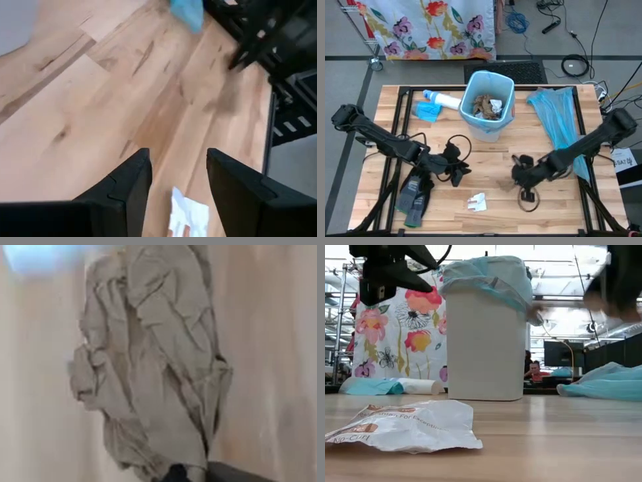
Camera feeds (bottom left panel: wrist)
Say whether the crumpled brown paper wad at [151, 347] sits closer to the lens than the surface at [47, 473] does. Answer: yes
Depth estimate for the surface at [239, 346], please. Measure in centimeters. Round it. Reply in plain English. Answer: Seen from the camera, the surface at [239, 346] lies at a depth of 21 cm.
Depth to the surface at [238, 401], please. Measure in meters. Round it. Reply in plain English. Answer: Looking through the camera, the surface at [238, 401] is about 0.21 m away.
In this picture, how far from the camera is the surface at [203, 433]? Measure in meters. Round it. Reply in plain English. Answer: The surface at [203, 433] has a depth from the camera of 0.11 m.
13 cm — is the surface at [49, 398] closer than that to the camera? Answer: no
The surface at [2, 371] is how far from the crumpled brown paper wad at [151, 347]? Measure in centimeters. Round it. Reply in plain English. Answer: The estimated distance from the surface at [2, 371] to the crumpled brown paper wad at [151, 347] is 14 cm.
